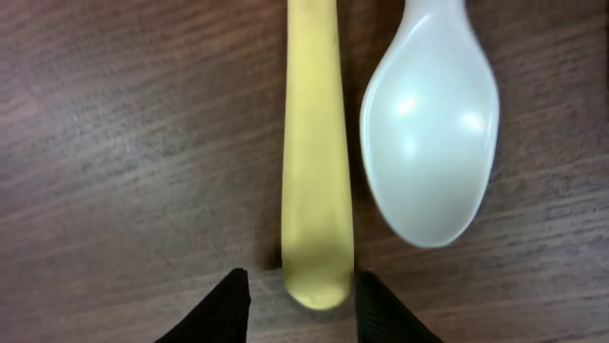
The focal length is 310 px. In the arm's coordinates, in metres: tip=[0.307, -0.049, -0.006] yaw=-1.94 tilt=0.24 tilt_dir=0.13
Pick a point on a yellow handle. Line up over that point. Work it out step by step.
Yellow handle: pixel (316, 206)
Going straight down, the gripper lands at: (301, 283)
Offset right in the picture ≈ 0.004 m
Offset up in the picture ≈ 0.025 m
Picture right, in the arm's axes = (cos(yaw), sin(yaw)) = (cos(-1.94), sin(-1.94)) = (-0.361, -0.933)
Picture up, in the arm's axes = (-sin(yaw), cos(yaw)) = (0.933, -0.361)
Move = offset right · picture right + offset up · picture up = 0.004 · (-0.361, -0.933) + 0.025 · (0.933, -0.361) = (0.022, -0.013) m
Goal = tip + move = (0.307, -0.049) + (0.022, -0.013) = (0.329, -0.062) m
Distance to move = √(0.022² + (-0.013)²) = 0.026 m
Lined up already (within 0.02 m)? 0.026 ≥ 0.02, so no
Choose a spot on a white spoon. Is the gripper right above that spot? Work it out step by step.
White spoon: pixel (430, 106)
Going straight down, the gripper lands at: (301, 283)
Offset right in the picture ≈ 0.033 m
Offset up in the picture ≈ 0.053 m
Picture right, in the arm's axes = (cos(yaw), sin(yaw)) = (cos(-1.94), sin(-1.94)) = (-0.361, -0.933)
Picture up, in the arm's axes = (-sin(yaw), cos(yaw)) = (0.933, -0.361)
Move = offset right · picture right + offset up · picture up = 0.033 · (-0.361, -0.933) + 0.053 · (0.933, -0.361) = (0.038, -0.050) m
Goal = tip + move = (0.307, -0.049) + (0.038, -0.050) = (0.345, -0.099) m
Distance to move = √(0.038² + (-0.050)²) = 0.063 m
Lined up (within 0.02 m)? 0.063 ≥ 0.02, so no
